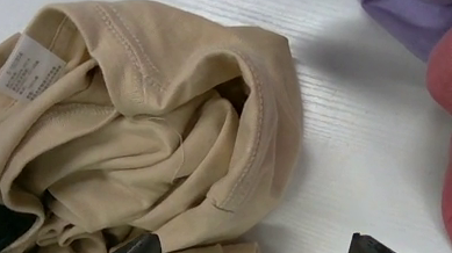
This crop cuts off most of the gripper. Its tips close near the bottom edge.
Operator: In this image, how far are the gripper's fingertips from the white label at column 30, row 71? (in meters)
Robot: 0.150
